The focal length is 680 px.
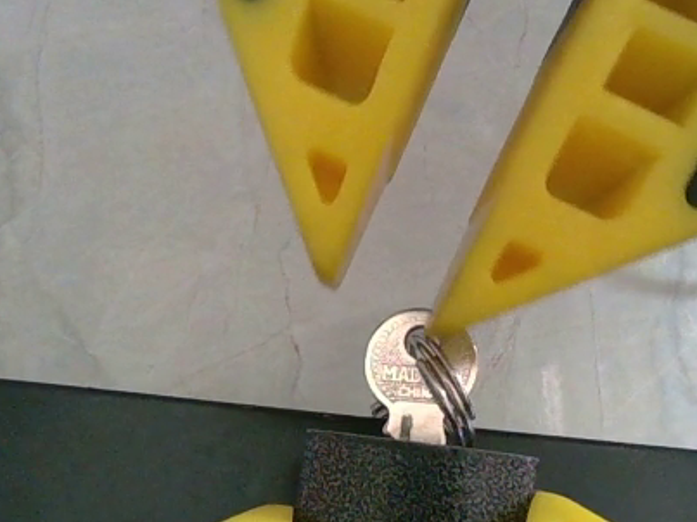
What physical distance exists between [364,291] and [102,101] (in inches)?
6.25

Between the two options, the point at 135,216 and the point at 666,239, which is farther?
the point at 135,216

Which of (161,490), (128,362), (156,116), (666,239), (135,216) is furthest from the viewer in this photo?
(156,116)

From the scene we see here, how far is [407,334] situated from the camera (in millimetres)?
98

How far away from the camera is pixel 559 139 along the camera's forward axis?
7.8 cm

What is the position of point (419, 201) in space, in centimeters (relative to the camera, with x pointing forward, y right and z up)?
(34.4, 3.6, 3.0)

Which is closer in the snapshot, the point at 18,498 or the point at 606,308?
the point at 18,498

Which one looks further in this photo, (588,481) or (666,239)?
(588,481)

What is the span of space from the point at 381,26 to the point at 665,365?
296 mm

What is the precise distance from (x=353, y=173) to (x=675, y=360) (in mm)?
296

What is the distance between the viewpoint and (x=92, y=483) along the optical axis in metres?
0.100

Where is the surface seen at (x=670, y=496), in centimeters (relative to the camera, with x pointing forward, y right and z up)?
(10.6, 5.3, -3.9)

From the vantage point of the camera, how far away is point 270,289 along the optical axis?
310 millimetres

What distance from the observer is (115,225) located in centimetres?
31.4

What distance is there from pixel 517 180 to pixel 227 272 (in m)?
0.243

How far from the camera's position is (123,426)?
104 mm

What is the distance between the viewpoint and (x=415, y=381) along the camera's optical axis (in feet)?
0.318

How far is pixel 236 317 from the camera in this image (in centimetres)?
30.2

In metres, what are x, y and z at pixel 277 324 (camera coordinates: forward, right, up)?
(0.303, -0.031, -0.028)

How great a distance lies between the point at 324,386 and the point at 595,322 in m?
0.139

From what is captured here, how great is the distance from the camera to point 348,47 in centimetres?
8.7

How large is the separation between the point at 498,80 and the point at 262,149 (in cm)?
14.6

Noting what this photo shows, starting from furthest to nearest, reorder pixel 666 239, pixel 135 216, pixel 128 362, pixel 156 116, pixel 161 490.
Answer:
1. pixel 156 116
2. pixel 135 216
3. pixel 128 362
4. pixel 161 490
5. pixel 666 239
